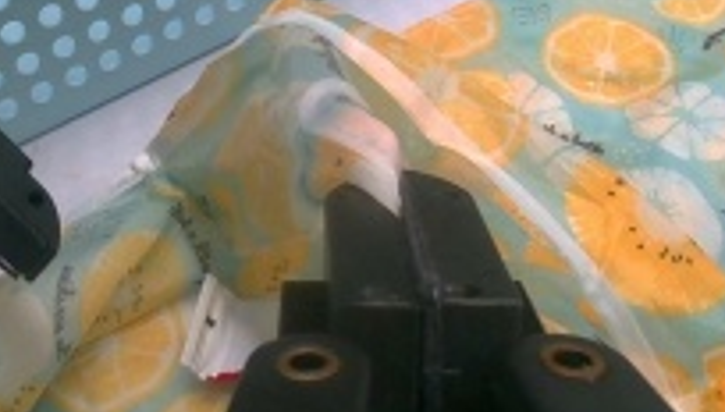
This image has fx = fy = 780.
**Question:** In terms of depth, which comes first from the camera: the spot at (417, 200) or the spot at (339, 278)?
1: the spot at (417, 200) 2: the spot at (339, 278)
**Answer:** 2

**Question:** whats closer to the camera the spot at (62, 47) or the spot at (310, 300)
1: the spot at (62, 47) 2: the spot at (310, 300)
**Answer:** 2

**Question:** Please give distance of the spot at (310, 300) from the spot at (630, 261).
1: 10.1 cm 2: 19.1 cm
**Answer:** 2

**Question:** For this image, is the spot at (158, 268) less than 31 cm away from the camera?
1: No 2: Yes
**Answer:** 2

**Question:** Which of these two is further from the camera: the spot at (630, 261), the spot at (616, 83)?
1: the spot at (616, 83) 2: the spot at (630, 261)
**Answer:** 1

